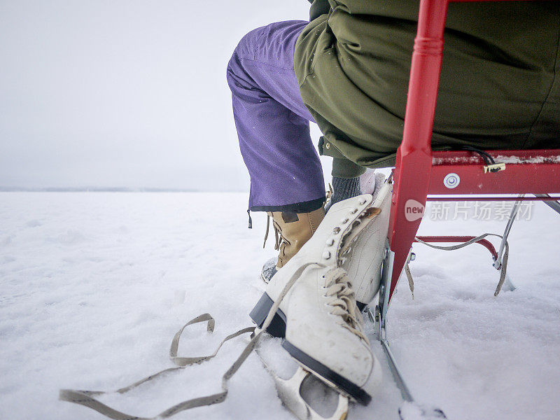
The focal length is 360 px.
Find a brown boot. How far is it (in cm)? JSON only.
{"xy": [290, 235], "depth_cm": 72.8}
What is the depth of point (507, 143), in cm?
43.8
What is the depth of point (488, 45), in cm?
38.8
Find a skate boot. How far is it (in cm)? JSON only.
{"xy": [332, 295], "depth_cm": 47.0}
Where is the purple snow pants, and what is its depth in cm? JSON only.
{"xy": [274, 121], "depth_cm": 69.4}
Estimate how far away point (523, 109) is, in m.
0.403
